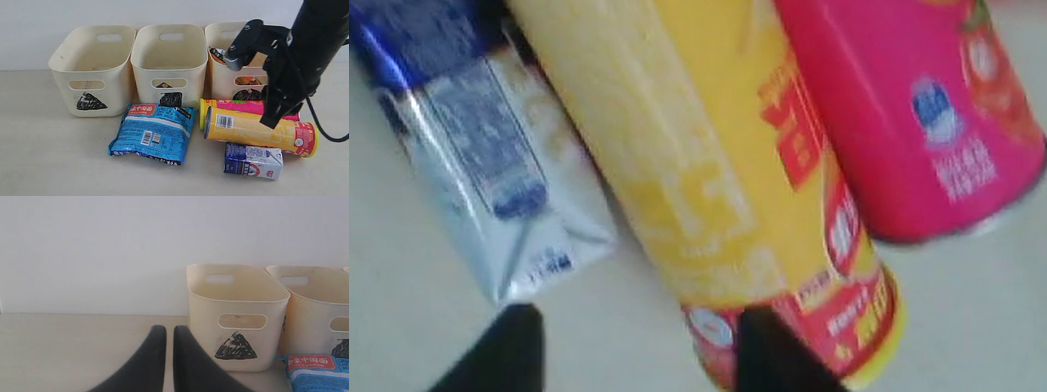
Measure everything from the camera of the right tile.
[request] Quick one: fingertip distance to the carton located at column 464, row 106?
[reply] 4.6 inches
